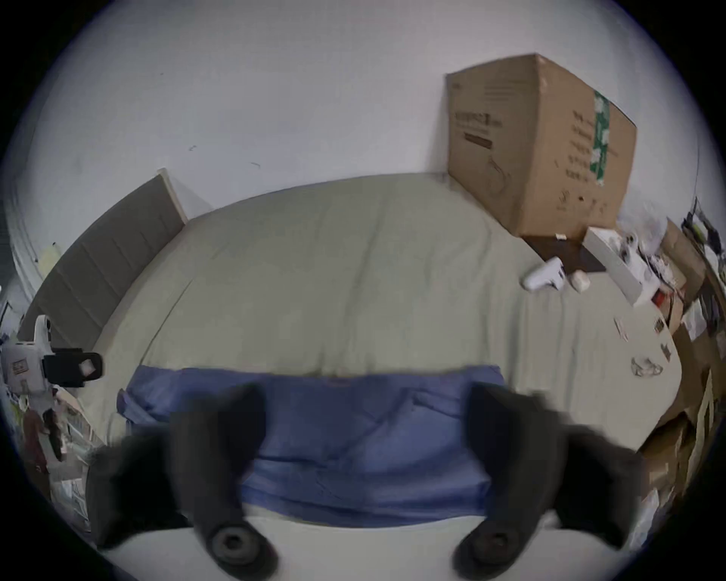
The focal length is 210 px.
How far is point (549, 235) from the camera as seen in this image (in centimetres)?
47.3

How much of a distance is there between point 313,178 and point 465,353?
3.284ft

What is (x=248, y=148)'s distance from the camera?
80.1 centimetres

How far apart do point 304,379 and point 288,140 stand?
1.01 metres

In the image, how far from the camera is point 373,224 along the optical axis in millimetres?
566

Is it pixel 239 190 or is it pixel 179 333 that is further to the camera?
pixel 239 190

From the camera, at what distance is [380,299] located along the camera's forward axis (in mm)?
375

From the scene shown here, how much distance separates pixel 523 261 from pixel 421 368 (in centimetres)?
36.5

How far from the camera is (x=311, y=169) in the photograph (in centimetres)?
90.9

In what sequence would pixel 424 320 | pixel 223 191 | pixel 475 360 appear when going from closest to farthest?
pixel 475 360
pixel 424 320
pixel 223 191

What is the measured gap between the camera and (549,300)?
0.32m

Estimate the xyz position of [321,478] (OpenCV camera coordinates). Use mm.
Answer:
(-43, 199, 168)

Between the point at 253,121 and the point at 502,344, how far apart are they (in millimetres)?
1206

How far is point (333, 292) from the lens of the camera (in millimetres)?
401

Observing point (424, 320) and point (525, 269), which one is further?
point (525, 269)

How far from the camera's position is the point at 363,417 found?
0.21 metres

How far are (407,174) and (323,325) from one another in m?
0.87

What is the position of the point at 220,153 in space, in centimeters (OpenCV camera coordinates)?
(-72.4, -70.1, 78.6)

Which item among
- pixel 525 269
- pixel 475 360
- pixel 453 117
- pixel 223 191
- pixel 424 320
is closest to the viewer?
pixel 475 360

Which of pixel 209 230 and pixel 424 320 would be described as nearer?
pixel 424 320

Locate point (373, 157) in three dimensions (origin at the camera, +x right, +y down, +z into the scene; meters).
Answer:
(0.051, -0.625, 0.880)

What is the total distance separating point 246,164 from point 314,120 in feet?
1.33

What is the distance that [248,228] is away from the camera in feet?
2.20
